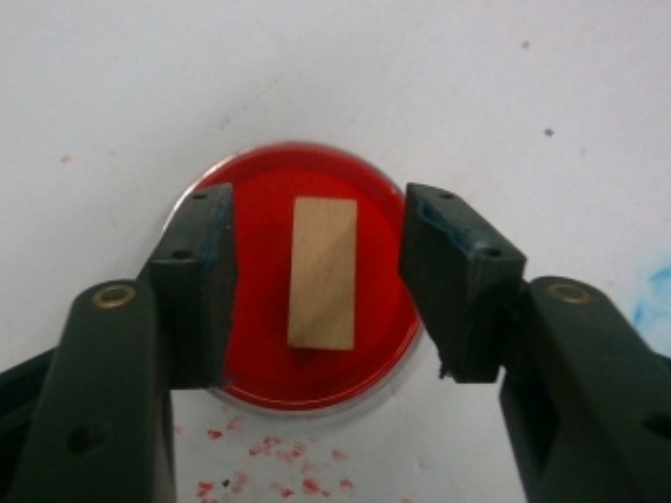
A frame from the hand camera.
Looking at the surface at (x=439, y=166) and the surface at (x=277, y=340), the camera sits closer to the surface at (x=277, y=340).
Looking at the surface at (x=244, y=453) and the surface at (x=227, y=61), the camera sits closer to the surface at (x=244, y=453).
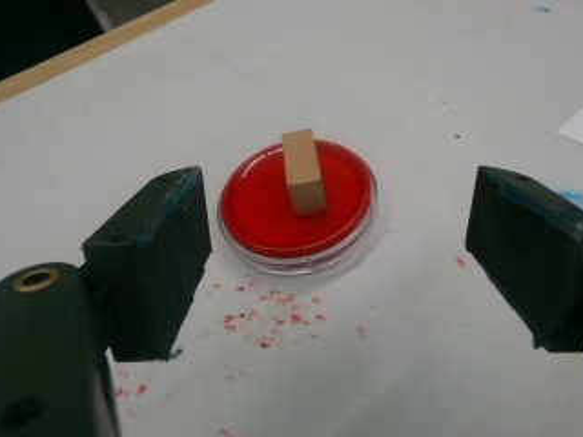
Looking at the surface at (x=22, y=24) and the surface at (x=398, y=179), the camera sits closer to the surface at (x=398, y=179).
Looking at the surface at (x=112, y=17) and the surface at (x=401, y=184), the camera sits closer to the surface at (x=401, y=184).
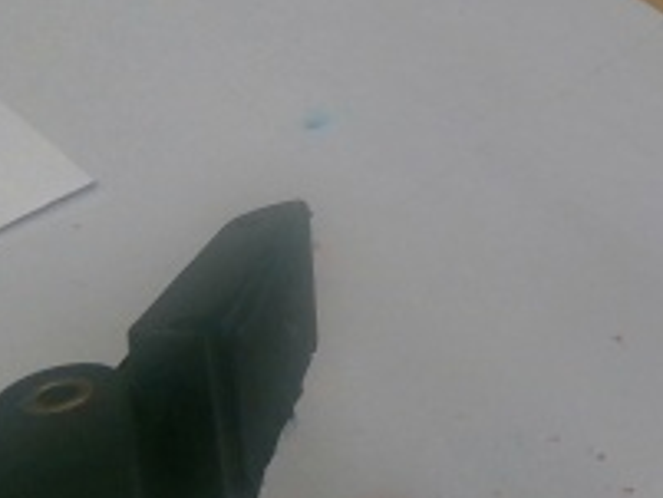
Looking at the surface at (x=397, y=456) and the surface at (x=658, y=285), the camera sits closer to the surface at (x=397, y=456).
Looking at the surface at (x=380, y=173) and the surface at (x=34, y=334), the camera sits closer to the surface at (x=34, y=334).
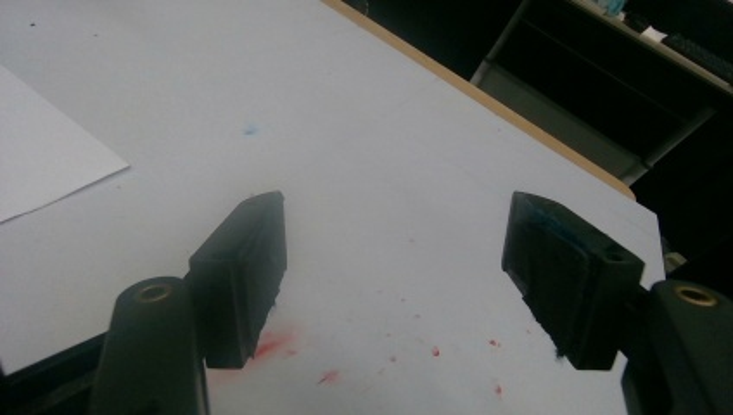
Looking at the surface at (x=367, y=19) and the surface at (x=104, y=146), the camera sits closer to the surface at (x=104, y=146).
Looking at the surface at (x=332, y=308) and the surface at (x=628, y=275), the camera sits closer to the surface at (x=628, y=275).
